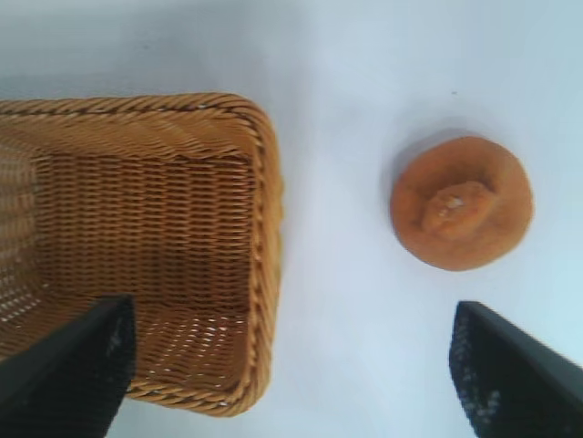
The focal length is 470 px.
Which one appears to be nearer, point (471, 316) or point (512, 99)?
point (471, 316)

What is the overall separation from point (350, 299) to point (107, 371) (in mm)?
255

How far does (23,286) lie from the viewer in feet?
1.329

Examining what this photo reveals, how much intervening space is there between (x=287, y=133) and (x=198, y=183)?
0.081 m

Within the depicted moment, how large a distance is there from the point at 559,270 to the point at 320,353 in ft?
0.570

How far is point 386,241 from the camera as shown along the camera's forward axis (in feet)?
1.095

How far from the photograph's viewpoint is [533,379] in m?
0.086

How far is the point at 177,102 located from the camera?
0.913 ft

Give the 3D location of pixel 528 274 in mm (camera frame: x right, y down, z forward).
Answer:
(154, 43, 310)

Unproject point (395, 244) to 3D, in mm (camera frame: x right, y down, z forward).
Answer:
(72, 25, 332)

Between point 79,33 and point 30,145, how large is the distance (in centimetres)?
10.2

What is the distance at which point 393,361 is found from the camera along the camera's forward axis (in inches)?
13.31

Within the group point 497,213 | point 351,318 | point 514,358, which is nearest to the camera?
point 514,358

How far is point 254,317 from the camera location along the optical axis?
0.872 feet

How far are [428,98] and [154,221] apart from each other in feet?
0.756

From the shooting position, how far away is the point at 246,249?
35.5cm

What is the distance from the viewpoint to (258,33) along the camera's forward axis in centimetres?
35.2

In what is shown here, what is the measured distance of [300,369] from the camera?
358 mm

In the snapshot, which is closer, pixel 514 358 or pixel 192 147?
pixel 514 358

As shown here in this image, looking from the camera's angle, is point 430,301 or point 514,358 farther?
point 430,301

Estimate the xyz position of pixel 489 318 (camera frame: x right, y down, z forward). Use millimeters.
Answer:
(44, 25, 107)

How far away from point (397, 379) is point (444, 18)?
252mm

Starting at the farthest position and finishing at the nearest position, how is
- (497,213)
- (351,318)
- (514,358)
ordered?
(351,318)
(497,213)
(514,358)
